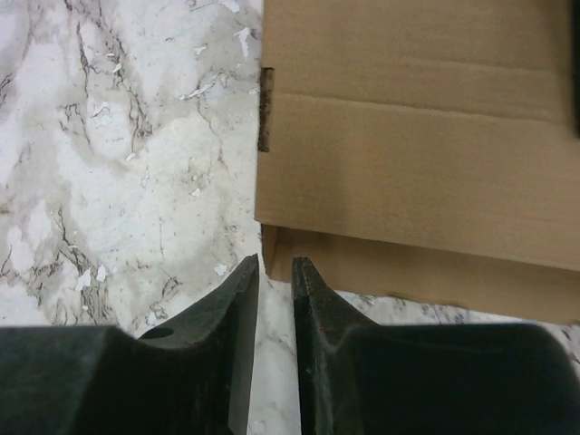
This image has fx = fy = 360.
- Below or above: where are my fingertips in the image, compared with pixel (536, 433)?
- In the image, the fingertips are above pixel (536, 433).
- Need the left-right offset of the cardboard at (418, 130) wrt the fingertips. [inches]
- Something like 2.0 in right.
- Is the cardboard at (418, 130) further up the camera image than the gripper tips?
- Yes.
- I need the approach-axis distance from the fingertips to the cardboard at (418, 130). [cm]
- Looks like 1.9 cm.
